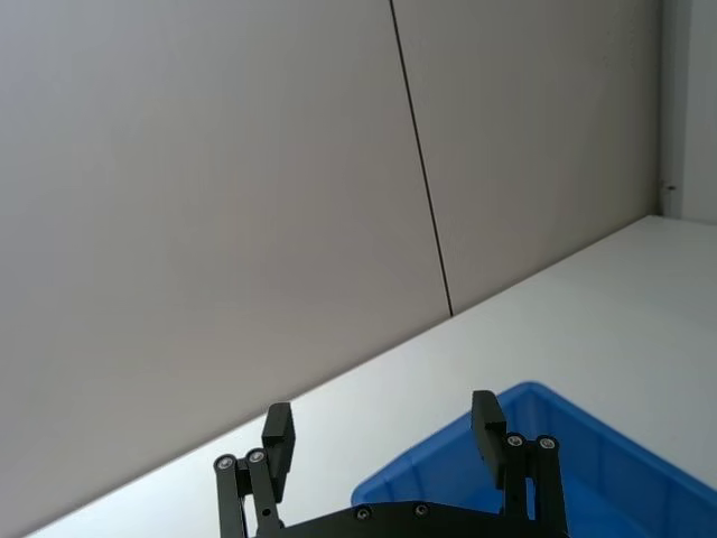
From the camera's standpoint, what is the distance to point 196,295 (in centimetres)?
45.9

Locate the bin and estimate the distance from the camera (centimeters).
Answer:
(605, 476), 31.3 centimeters

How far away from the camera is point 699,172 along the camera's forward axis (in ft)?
2.14

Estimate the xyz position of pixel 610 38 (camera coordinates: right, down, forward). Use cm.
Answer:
(35.1, -31.5, 61.5)

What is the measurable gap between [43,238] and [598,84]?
0.71m

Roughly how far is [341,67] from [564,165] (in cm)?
36.7

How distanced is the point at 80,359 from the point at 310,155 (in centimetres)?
30.7

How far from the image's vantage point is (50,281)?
399 millimetres

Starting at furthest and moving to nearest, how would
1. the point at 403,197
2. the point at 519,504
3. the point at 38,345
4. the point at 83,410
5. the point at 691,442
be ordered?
the point at 403,197 > the point at 83,410 > the point at 38,345 > the point at 691,442 > the point at 519,504

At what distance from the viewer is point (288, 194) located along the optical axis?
476mm

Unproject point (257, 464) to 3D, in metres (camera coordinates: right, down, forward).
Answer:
(-0.037, 0.072, 0.157)

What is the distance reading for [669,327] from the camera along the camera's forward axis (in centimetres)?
48.8

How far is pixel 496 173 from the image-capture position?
592 mm

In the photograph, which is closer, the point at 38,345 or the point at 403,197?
the point at 38,345

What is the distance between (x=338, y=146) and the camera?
0.49 metres

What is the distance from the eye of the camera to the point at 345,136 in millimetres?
488

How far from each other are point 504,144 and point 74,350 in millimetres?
551

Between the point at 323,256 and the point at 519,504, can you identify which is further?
the point at 323,256
